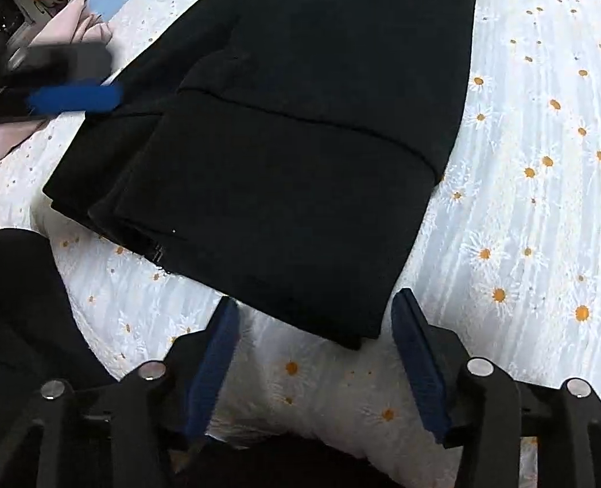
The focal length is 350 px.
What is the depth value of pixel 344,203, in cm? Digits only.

11.7

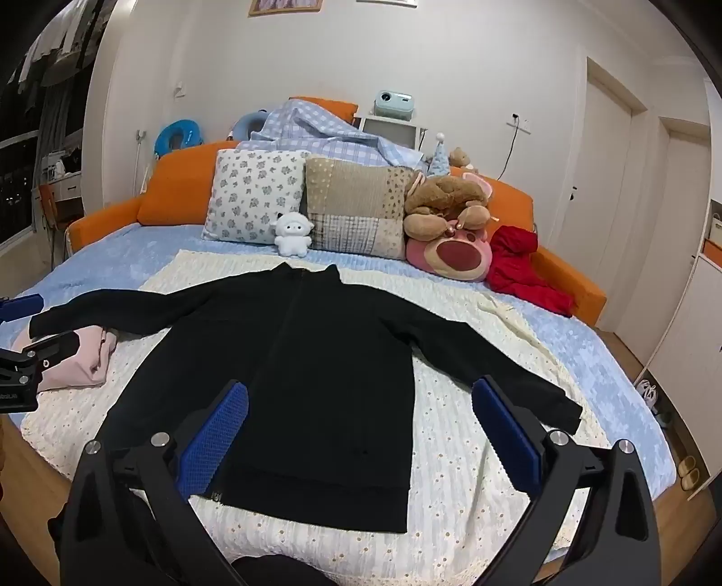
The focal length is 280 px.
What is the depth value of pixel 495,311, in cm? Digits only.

75.8

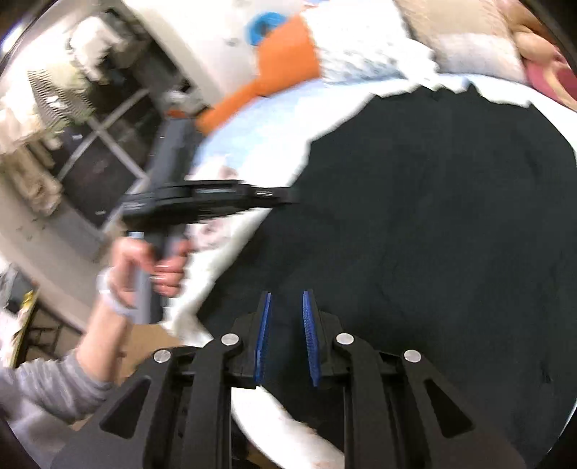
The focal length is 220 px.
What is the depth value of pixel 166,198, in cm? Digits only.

18.3

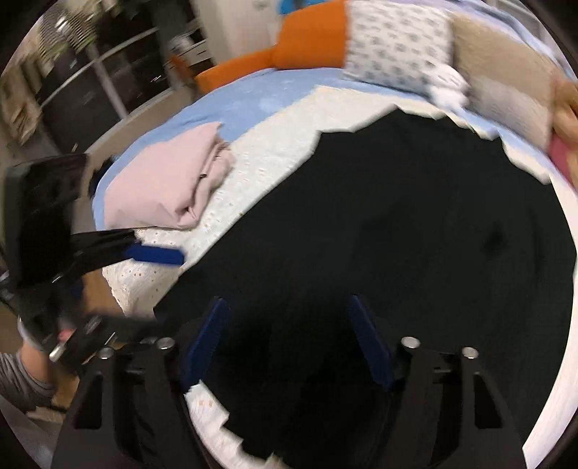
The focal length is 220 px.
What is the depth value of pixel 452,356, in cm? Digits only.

5.9

